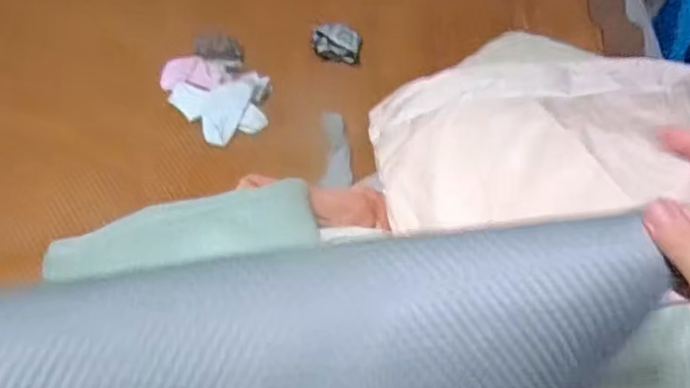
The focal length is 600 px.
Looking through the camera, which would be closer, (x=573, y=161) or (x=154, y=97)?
(x=573, y=161)

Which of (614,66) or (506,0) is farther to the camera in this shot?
(506,0)

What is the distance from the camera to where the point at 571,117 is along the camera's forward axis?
784 millimetres

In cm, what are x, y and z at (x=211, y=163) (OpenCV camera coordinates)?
(-25.4, -5.8, 114.1)

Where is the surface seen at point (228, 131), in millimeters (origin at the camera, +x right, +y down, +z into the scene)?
(-198, -106, 1013)

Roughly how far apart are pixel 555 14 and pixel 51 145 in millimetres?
974

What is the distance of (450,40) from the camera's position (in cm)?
115.1

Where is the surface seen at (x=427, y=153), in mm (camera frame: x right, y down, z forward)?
(116, -56, 838)

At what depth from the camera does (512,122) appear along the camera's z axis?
807mm

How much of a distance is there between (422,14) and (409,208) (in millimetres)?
482

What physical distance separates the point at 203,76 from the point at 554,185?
0.622 meters

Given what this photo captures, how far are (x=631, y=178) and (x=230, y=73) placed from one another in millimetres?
675

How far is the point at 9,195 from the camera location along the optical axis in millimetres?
1030

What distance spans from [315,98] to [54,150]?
0.482m

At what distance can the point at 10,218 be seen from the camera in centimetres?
101.8

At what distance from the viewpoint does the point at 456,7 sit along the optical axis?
115.0 centimetres

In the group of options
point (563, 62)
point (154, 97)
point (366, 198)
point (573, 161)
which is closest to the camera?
point (573, 161)

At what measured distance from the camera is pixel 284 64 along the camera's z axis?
3.793ft

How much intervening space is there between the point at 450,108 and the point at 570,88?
0.561ft

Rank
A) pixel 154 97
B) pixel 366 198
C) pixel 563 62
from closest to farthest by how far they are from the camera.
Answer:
pixel 366 198
pixel 563 62
pixel 154 97

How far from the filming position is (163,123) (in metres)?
1.129

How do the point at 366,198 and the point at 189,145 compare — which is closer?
the point at 366,198

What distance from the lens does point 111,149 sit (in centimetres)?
110.2
